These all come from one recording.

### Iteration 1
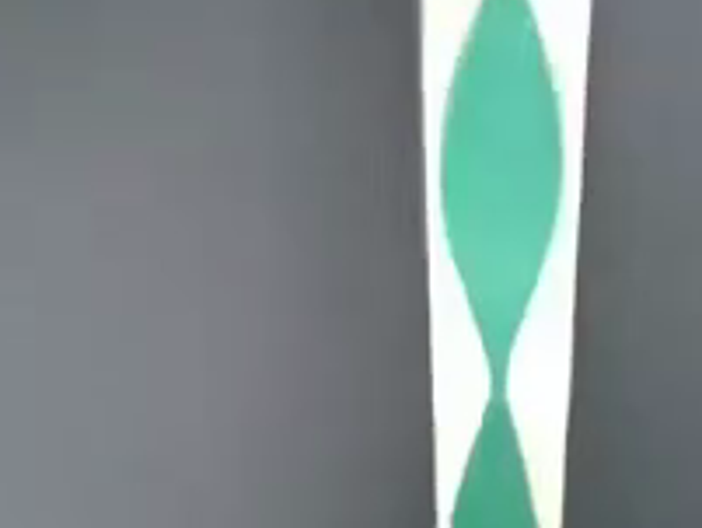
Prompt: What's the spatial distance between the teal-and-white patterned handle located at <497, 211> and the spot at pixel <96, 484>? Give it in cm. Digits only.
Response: 4.4


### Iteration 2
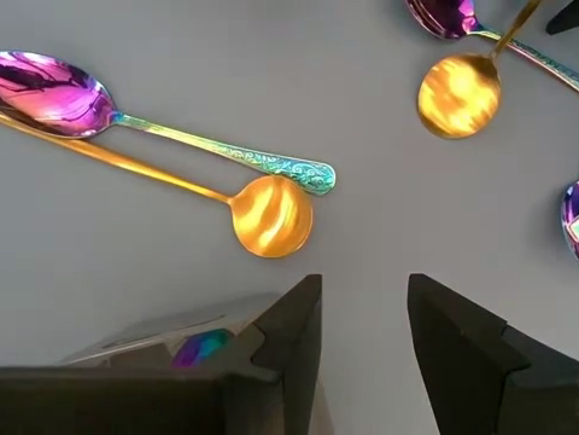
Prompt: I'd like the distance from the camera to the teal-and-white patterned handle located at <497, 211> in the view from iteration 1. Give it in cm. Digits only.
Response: 8.6


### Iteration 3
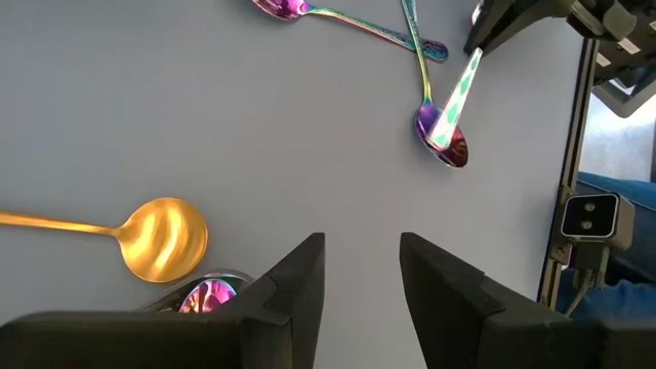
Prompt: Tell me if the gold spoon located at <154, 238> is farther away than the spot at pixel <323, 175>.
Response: No


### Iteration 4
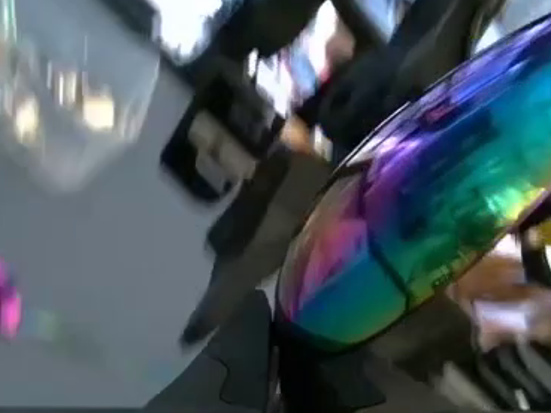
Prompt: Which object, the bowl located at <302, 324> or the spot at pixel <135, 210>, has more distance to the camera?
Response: spot at pixel <135, 210>


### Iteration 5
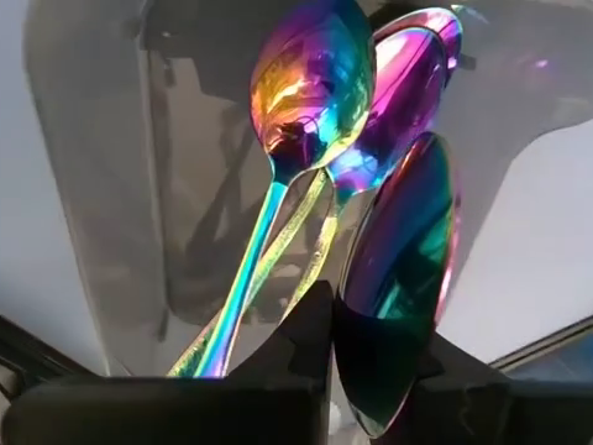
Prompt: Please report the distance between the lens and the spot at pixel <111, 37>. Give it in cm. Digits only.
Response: 14.2

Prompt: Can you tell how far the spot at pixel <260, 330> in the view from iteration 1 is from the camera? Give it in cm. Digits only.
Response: 9.9

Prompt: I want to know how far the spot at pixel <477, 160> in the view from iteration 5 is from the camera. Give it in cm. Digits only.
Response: 20.5

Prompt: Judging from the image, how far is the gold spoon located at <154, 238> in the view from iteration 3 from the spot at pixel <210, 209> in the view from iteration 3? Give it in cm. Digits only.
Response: 3.8

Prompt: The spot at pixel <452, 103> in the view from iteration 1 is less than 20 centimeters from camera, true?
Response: Yes

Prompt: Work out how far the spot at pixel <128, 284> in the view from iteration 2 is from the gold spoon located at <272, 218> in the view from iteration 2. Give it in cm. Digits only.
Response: 9.9

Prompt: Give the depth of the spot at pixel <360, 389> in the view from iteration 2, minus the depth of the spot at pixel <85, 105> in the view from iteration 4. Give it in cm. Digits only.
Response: -17.4

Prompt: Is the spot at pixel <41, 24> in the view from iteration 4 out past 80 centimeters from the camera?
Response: No

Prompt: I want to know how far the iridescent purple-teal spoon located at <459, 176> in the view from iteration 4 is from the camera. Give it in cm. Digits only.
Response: 7.3

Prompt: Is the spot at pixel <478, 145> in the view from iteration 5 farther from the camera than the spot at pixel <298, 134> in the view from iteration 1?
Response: Yes

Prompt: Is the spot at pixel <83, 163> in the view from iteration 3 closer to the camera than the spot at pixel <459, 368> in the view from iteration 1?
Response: No

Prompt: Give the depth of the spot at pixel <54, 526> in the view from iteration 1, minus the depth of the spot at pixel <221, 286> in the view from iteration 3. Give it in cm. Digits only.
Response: -9.6

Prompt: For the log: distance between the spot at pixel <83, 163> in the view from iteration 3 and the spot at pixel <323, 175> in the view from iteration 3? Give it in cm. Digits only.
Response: 15.2

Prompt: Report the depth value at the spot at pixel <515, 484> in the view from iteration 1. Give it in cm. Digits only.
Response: 8.8

